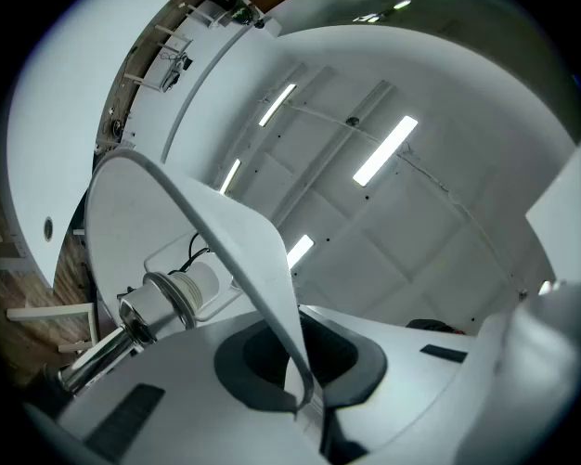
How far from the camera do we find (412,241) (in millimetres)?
1874

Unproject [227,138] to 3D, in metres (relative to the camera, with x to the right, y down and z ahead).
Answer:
(-1.863, -2.784, 3.537)

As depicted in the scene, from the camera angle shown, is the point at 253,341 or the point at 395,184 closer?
the point at 253,341

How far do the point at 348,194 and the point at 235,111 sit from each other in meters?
3.75

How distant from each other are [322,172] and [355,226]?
49.26 inches

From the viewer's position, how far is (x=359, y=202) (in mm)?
2283

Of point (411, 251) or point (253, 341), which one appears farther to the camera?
point (411, 251)

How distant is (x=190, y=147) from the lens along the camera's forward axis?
10.156 ft

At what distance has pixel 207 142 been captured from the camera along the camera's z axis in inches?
129.21

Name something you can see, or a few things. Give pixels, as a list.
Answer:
- white bulb socket [187,288]
- white shade [241,242]

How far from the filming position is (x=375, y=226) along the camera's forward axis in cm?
218.2

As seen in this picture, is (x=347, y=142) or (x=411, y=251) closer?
(x=411, y=251)

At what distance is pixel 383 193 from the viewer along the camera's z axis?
2.08m

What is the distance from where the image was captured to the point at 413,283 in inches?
73.16

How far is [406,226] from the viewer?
191.3 cm

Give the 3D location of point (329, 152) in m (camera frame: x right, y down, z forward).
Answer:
(0.773, -1.589, 2.510)

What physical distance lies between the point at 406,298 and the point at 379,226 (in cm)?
142.2

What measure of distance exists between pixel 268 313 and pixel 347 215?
258.1cm
